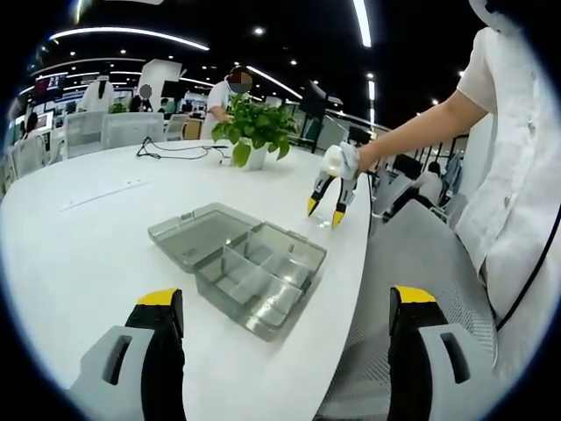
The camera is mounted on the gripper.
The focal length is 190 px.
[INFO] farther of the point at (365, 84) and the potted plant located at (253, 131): the point at (365, 84)
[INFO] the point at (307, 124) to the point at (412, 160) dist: 2.203 m
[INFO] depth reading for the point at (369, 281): 0.297 m
